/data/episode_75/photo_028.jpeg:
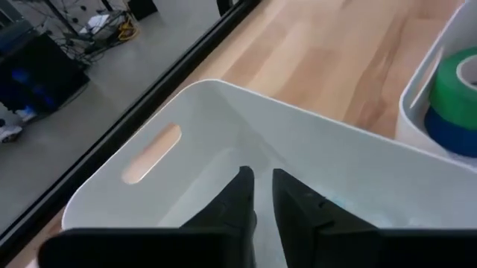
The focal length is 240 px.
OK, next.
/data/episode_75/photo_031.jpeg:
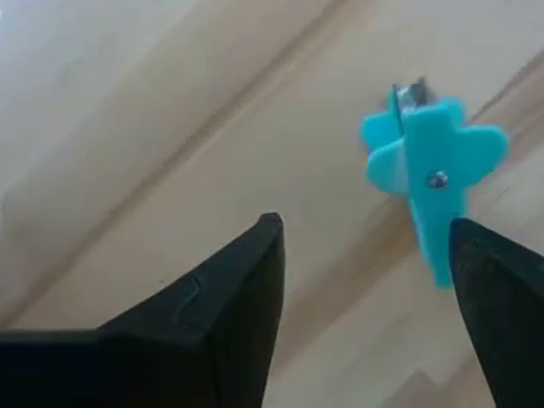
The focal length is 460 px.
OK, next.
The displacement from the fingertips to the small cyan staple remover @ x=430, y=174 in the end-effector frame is 1.9 cm right, 0.7 cm up and 2.3 cm forward.
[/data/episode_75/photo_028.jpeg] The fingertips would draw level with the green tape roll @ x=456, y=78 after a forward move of 6.8 cm.
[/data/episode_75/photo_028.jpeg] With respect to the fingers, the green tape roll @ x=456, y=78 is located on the right.
